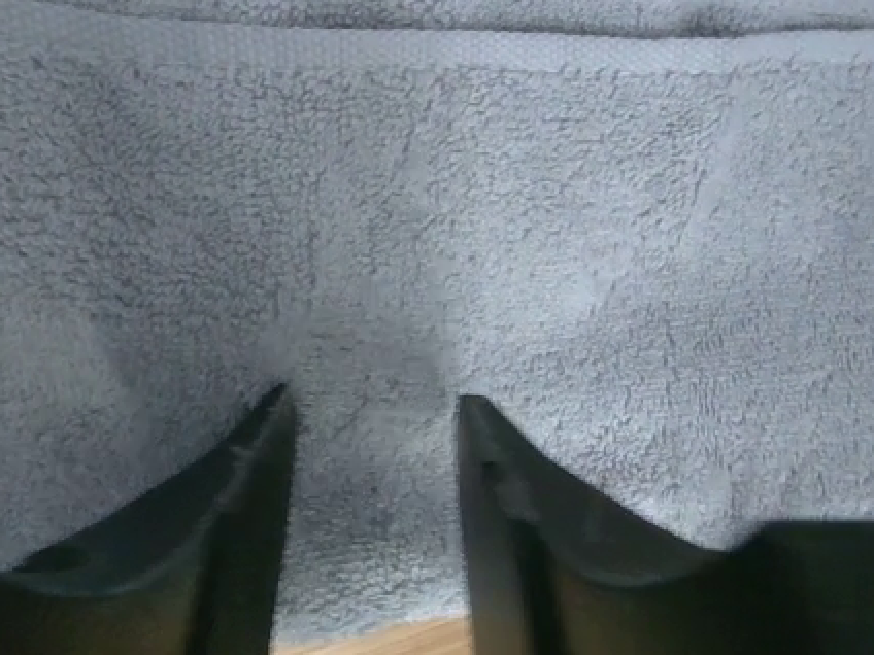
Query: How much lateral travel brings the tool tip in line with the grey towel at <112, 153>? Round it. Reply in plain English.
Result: For the fingers to line up with the grey towel at <112, 153>, the hand should shift 4 centimeters left.
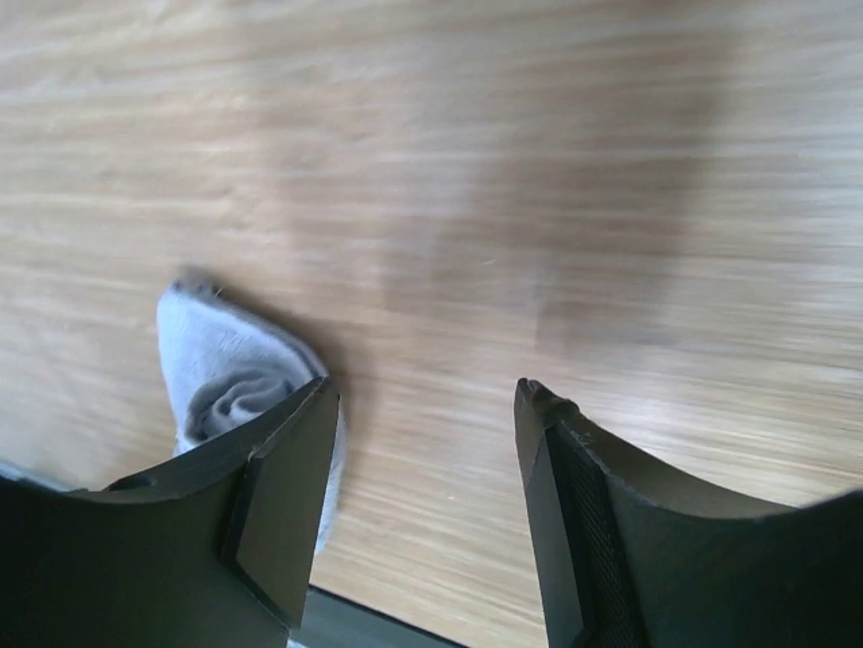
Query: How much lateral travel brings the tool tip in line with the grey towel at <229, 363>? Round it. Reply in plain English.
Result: For the fingers to line up with the grey towel at <229, 363>, the hand should shift 8 centimeters left.
